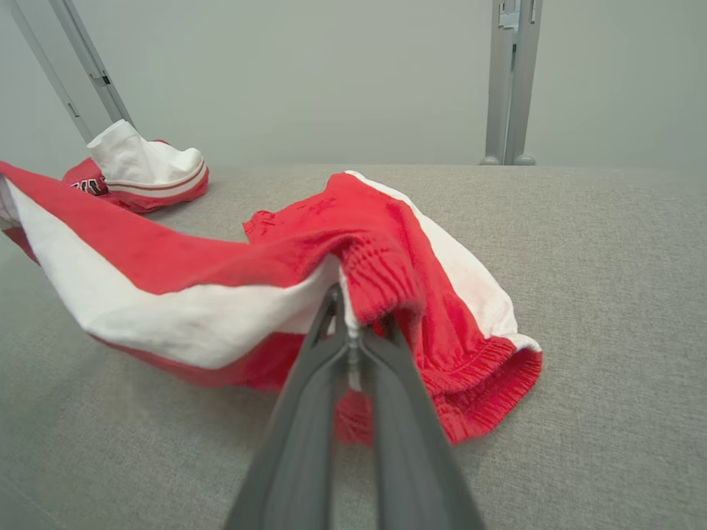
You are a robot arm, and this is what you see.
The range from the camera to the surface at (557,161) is 71.2 centimetres.
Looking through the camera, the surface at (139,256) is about 17.4 centimetres away.
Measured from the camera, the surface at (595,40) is 57.5 centimetres away.
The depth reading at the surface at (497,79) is 65.5 centimetres.
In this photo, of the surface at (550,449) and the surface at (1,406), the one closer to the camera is the surface at (550,449).
